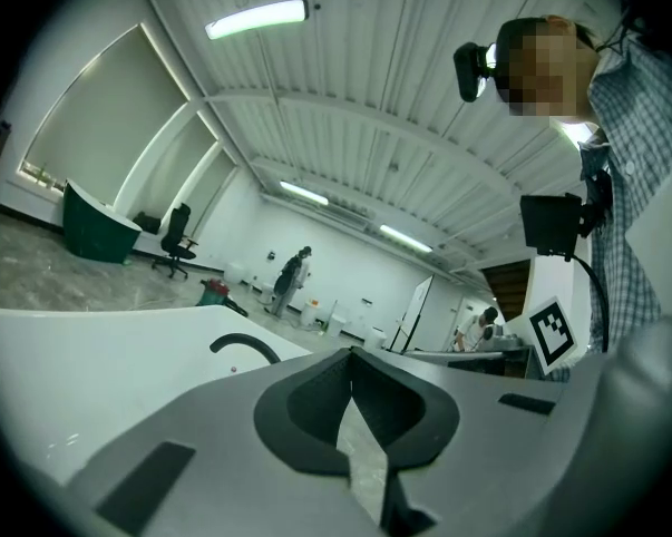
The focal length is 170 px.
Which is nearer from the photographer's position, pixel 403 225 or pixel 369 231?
pixel 403 225

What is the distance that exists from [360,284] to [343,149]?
10.617 ft

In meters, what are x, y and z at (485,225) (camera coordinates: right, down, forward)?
(2.470, -0.699, 2.161)

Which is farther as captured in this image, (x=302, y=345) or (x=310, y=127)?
(x=302, y=345)

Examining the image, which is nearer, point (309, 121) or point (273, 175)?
point (309, 121)

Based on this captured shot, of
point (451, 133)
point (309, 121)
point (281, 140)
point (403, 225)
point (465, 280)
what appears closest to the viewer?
point (451, 133)

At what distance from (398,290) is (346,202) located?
2.72m

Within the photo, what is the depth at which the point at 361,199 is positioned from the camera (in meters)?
3.12

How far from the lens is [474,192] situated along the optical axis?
1763 millimetres

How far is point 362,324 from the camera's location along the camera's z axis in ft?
14.48

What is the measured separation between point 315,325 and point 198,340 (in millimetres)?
3345

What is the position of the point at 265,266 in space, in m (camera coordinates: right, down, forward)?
(-1.991, -0.040, 4.600)

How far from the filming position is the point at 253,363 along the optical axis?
976 millimetres

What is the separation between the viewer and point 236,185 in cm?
361.9

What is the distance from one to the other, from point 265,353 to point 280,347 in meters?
0.82

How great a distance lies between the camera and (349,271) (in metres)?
4.53

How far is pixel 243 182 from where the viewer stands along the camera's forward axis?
3767 mm

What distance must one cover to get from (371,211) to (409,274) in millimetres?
2124

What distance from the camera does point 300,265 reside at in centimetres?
343.4

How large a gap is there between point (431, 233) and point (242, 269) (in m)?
4.57

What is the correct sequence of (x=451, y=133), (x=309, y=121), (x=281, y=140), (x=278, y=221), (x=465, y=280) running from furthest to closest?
(x=278, y=221), (x=465, y=280), (x=281, y=140), (x=309, y=121), (x=451, y=133)

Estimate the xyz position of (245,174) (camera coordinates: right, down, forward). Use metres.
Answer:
(-2.338, -2.392, 3.695)

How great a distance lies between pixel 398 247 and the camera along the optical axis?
434.1 centimetres
